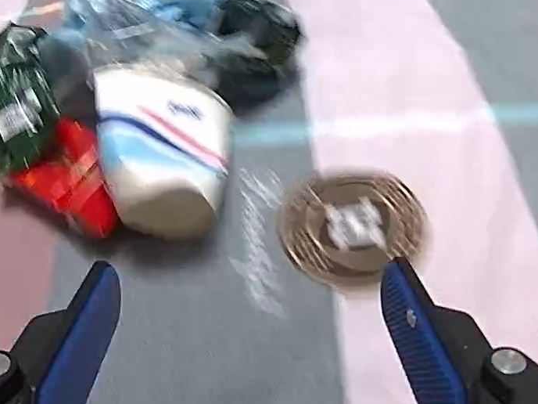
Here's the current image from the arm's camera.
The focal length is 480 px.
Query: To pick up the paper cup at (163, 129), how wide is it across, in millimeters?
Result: 70
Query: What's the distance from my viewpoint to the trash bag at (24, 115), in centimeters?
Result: 27.7
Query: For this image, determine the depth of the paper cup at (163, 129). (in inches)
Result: 10.1
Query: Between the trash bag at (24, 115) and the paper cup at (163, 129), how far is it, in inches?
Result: 3.9
